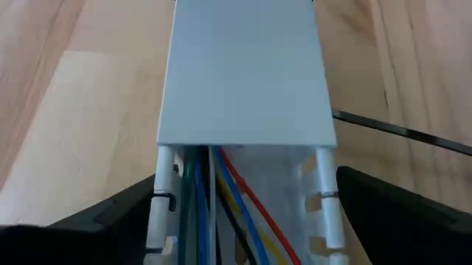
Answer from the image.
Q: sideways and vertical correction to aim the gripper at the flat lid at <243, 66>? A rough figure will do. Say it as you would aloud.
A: left: zero inches, up: two inches
